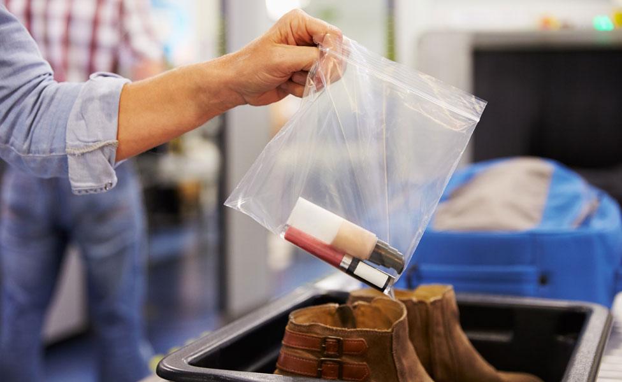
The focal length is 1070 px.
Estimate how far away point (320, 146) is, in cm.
98.3
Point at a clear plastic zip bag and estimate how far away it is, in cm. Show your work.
Position in the image: (361, 162)
Endpoints: (299, 246), (424, 74)
Span in the image = √((424 - 299)² + (246 - 74)²) = 213 px
Physical span ≈ 19.4 cm
Depth = focal length · physical span / span in the image = 1070 · 19.4 / 213 = 97.5 cm
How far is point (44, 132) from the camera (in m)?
1.010
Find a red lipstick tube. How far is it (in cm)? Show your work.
Position in the image: (339, 259)
Endpoints: (285, 231), (389, 284)
Span in the image = √((389 - 285)² + (284 - 231)²) = 117 px
Physical span ≈ 9.9 cm
Depth = focal length · physical span / span in the image = 1070 · 9.9 / 117 = 90.5 cm
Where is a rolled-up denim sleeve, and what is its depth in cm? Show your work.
Position in the image: (94, 134)
Endpoints: (86, 192), (101, 74)
Span in the image = √((101 - 86)² + (192 - 74)²) = 119 px
Physical span ≈ 11.3 cm
Depth = focal length · physical span / span in the image = 1070 · 11.3 / 119 = 101.6 cm
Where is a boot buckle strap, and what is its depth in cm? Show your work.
Position in the image: (325, 344)
Endpoints: (283, 339), (366, 349)
Span in the image = √((366 - 283)² + (349 - 339)²) = 84 px
Physical span ≈ 7.3 cm
Depth = focal length · physical span / span in the image = 1070 · 7.3 / 84 = 93.0 cm
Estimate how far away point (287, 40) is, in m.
1.006
